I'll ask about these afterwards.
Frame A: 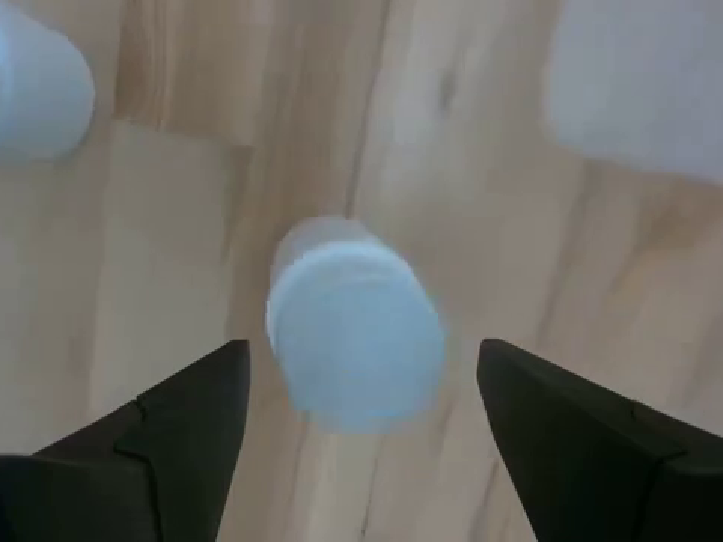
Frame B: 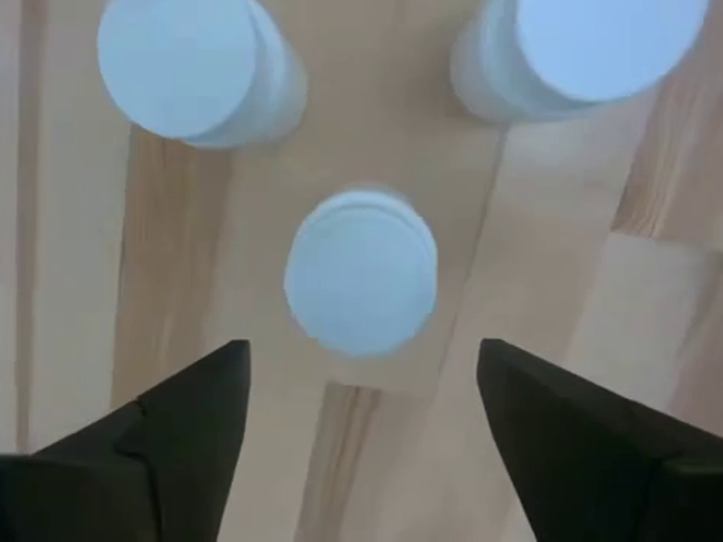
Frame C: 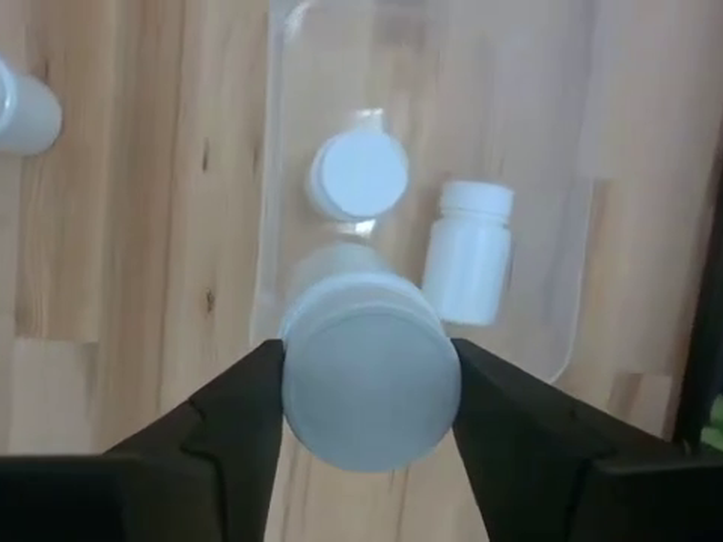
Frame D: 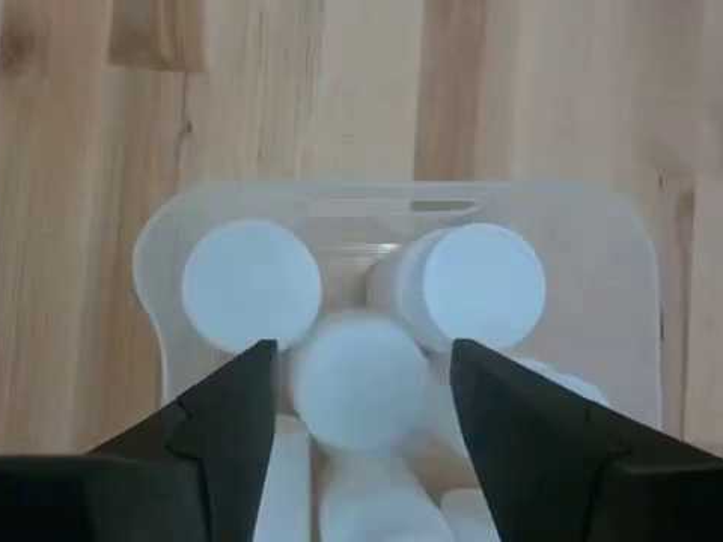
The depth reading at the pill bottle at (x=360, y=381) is 13 centimeters.
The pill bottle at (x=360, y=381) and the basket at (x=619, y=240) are 16 centimeters apart.
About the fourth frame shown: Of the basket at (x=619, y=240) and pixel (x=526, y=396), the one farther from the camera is the basket at (x=619, y=240).
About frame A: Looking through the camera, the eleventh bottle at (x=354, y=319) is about 10 centimeters away.
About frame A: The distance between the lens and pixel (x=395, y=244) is 17 centimeters.
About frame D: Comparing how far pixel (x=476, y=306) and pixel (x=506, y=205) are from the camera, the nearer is pixel (x=476, y=306).
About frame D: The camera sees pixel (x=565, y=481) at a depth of 7 centimeters.
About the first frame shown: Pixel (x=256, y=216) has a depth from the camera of 16 centimeters.
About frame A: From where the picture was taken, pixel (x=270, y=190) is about 16 centimeters away.
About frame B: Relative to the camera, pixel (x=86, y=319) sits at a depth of 19 centimeters.
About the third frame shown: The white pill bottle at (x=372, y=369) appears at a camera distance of 10 centimeters.
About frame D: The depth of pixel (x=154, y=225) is 19 centimeters.
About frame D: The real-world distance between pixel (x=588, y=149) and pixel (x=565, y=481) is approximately 19 centimeters.
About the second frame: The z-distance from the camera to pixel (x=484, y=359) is 11 centimeters.
